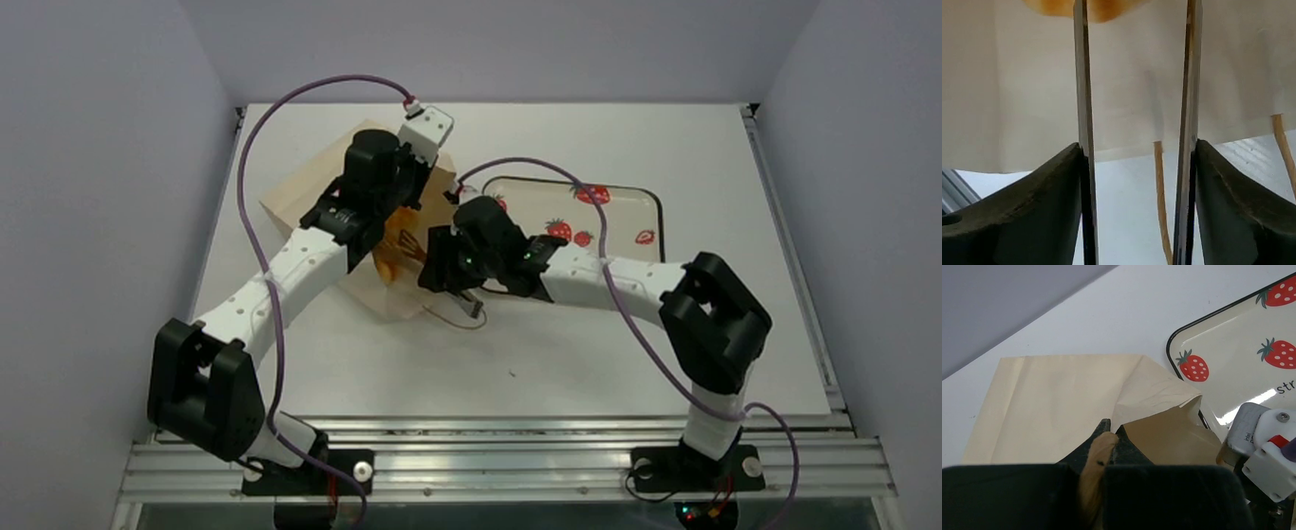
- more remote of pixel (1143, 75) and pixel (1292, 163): pixel (1143, 75)
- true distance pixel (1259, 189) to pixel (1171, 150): 151 millimeters
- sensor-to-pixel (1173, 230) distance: 254 millimeters
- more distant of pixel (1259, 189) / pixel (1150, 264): pixel (1150, 264)
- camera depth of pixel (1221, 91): 214 millimeters
